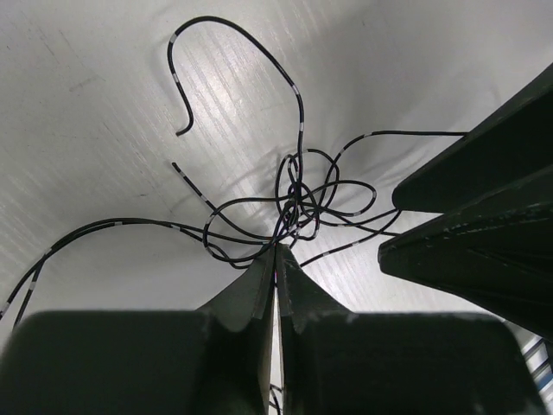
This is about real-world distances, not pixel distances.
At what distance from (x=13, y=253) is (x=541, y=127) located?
189 millimetres

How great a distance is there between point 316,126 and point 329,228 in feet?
0.165

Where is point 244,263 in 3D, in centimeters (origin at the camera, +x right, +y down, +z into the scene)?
(-1.6, 2.3, 15.5)

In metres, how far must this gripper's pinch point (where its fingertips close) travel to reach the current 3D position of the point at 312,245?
0.026

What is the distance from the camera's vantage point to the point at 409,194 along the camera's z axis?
0.151 metres

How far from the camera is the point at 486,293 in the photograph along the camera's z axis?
106 millimetres

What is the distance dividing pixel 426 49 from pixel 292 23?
7.1 centimetres

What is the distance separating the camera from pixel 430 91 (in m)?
0.169

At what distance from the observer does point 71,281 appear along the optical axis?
0.431ft

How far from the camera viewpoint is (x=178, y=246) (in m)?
0.143

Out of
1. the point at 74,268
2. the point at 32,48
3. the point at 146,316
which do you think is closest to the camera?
the point at 146,316

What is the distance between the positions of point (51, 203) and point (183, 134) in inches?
2.12

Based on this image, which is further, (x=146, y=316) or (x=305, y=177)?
(x=305, y=177)

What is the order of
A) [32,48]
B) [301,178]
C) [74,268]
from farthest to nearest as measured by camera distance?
[301,178]
[74,268]
[32,48]

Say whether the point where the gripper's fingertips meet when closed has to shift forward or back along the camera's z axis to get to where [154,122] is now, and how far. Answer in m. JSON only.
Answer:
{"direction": "back", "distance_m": 0.022}

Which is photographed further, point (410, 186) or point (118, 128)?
point (410, 186)

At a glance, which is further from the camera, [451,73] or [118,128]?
[451,73]

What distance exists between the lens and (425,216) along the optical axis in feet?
0.626

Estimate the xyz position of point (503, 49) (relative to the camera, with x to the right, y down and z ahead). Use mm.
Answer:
(120, -87, 179)

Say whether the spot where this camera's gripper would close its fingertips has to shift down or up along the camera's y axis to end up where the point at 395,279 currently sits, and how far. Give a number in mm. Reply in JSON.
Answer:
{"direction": "down", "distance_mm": 21}

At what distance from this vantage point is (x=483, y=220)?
0.091 m

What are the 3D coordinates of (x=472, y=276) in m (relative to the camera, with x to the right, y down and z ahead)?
(0.061, 0.020, 0.106)

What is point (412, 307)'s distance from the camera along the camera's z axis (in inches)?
8.20

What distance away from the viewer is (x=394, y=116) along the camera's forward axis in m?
0.165

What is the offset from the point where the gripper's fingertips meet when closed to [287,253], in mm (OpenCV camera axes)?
(5, -1, -18)

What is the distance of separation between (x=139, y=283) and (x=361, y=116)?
12.4 centimetres
